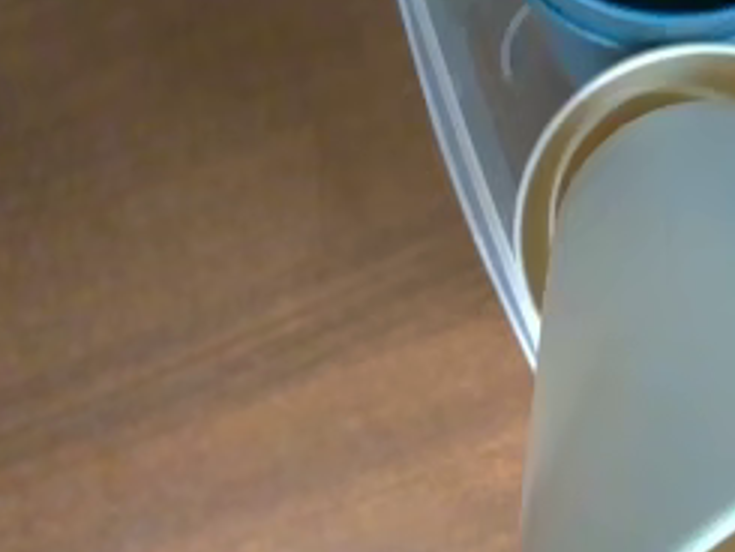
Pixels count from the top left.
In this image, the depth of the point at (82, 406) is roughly 456mm.
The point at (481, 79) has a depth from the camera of 411mm.
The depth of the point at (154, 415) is 448mm.
